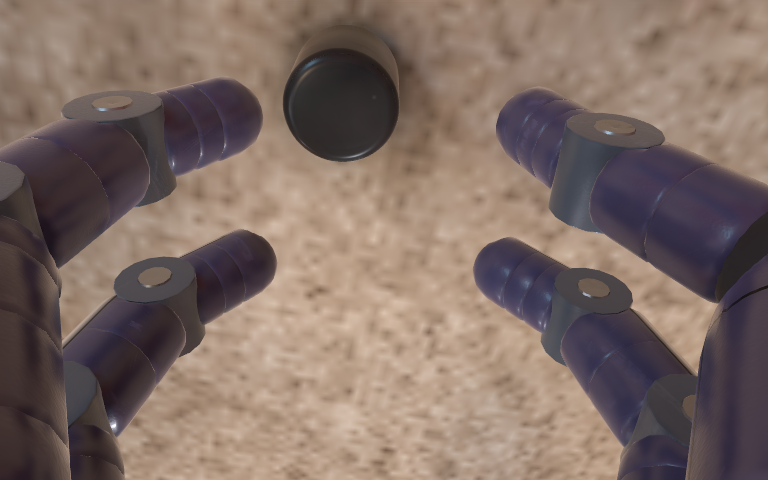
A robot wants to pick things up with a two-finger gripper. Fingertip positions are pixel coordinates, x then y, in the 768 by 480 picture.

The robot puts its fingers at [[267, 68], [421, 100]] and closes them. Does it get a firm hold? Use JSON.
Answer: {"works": true}

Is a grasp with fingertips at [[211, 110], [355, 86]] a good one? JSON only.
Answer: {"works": false, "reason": "finger_hits_object"}

